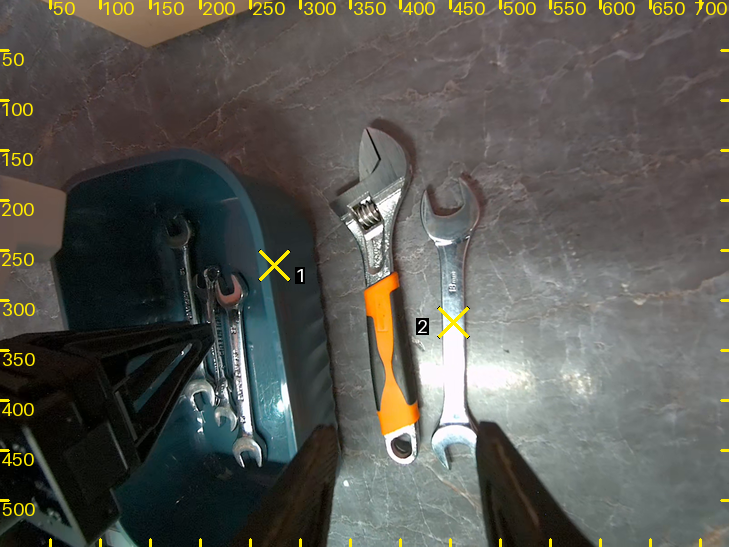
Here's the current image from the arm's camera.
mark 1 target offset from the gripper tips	left 67 millimeters / up 20 millimeters / forward 78 millimeters
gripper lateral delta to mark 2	right 31 millimeters
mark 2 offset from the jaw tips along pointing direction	95 millimeters
